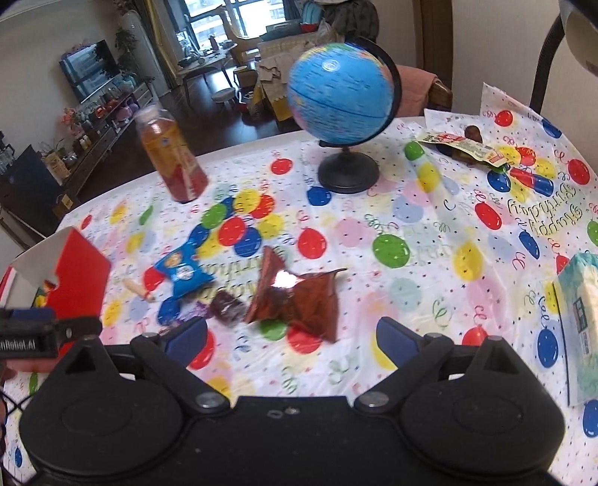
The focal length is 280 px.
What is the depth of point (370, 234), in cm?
34.0
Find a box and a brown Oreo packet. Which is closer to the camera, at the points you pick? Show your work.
Box: pixel (65, 260), depth: about 30.7 cm
Brown Oreo packet: pixel (306, 301), depth: about 26.7 cm
Depths: 26.7 < 30.7
Closer to the camera: brown Oreo packet
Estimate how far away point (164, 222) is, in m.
0.447
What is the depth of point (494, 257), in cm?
26.1
